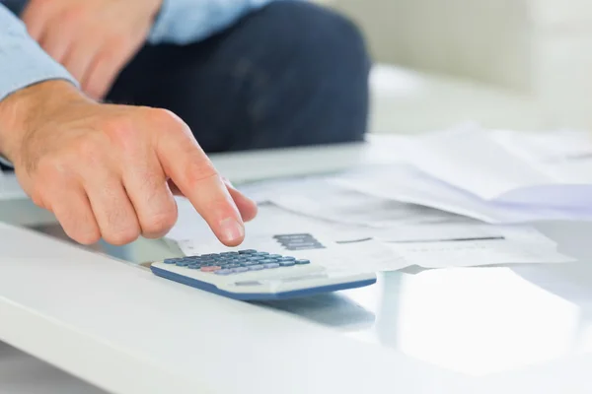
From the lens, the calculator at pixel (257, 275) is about 0.784 m away.
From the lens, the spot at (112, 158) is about 0.900 m away.
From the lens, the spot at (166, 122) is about 0.908 m away.
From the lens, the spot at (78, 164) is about 0.907 m away.
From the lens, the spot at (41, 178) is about 0.925 m away.
